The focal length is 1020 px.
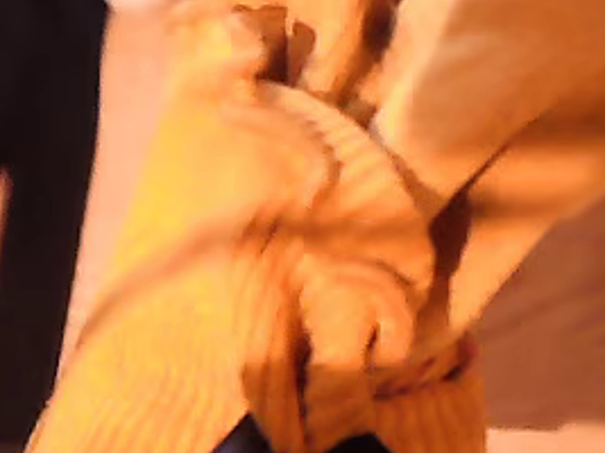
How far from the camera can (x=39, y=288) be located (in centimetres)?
33.6

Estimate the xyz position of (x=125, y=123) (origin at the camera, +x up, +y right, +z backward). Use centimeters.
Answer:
(3.5, -6.0, -34.6)

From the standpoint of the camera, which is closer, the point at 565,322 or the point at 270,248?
the point at 270,248

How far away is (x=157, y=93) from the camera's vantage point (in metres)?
0.346

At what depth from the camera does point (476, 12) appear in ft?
0.404

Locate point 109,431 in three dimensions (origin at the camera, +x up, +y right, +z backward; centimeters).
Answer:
(-2.7, -2.5, -13.2)

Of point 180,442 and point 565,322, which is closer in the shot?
point 180,442

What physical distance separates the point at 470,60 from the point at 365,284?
30 mm

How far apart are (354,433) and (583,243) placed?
21.2 centimetres

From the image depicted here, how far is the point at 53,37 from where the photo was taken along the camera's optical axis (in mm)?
348

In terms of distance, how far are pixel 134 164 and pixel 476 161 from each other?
9.21 inches

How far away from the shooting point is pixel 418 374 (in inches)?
4.94

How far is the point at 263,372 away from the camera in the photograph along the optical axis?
0.114 meters

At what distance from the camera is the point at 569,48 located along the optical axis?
0.403 ft

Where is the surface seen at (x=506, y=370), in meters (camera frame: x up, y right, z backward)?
(-0.043, 0.061, -0.308)

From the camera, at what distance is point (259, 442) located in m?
0.114

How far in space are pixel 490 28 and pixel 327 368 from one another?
0.147ft

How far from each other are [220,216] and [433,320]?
1.14 inches

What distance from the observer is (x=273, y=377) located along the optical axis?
11.4 cm
